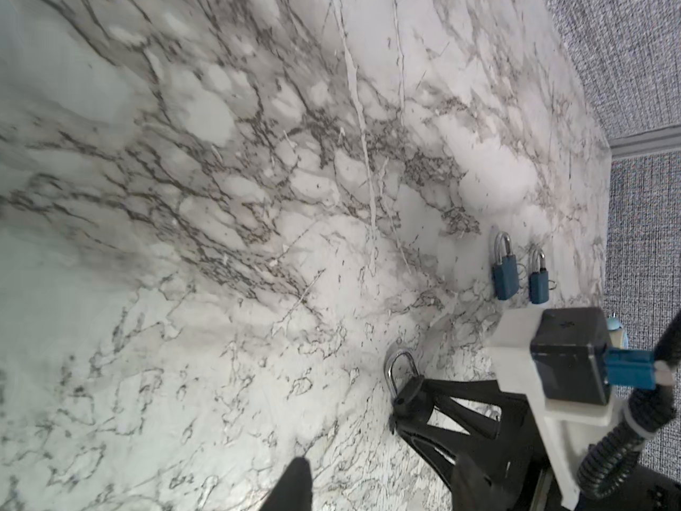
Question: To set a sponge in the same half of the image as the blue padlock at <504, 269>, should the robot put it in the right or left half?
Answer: right

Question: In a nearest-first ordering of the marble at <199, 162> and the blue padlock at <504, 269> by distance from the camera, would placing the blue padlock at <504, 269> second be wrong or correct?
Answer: correct

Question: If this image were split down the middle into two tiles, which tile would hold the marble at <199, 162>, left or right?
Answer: left

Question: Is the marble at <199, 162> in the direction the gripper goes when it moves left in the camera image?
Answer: yes

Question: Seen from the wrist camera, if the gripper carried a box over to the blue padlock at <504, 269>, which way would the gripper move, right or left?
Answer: right

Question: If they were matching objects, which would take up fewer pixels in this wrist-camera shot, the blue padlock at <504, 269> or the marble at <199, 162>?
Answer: the blue padlock

